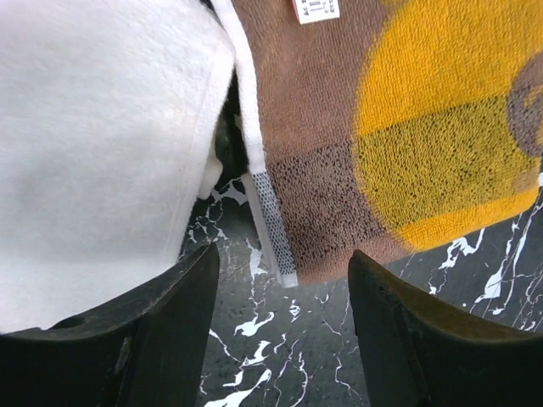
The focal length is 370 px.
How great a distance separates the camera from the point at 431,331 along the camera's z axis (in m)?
0.064

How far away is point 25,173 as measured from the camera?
0.121m

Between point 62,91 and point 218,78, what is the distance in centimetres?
4.8

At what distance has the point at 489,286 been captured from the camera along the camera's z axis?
229mm

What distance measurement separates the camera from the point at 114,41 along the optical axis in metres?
0.112

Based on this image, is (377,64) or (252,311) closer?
(377,64)

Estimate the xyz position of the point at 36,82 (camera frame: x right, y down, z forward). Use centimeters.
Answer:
(-6.9, -3.5, 11.0)

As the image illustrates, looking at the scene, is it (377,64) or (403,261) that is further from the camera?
(403,261)

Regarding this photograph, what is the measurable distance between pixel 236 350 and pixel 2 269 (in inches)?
4.65

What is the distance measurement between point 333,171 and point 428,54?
0.065m

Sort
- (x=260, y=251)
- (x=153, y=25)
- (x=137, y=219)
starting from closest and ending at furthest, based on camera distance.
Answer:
(x=153, y=25) → (x=137, y=219) → (x=260, y=251)

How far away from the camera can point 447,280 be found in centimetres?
22.1

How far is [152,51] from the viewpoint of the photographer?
11.6 centimetres

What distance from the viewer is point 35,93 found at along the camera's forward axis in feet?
0.363

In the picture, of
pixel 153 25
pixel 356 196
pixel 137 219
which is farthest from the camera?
pixel 356 196

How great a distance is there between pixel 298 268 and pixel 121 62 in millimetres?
108

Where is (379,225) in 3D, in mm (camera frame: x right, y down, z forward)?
(52, 11, 174)

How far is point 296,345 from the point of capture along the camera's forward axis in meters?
0.211

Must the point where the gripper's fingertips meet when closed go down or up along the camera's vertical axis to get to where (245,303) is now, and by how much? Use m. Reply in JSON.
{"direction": "down", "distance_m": 0.034}

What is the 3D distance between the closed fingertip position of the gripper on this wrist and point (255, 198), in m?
0.028

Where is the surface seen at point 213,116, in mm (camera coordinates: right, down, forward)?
(-20, -30, 129)

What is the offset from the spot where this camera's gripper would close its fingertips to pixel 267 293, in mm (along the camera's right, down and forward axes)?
(-6, 29, 50)

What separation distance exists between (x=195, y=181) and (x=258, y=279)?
0.260ft

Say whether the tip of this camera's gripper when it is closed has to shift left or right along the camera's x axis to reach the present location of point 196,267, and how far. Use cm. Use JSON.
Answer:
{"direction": "left", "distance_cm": 2.8}

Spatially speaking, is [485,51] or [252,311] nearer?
[485,51]

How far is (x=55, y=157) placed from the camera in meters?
0.120

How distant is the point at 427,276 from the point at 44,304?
0.200 meters
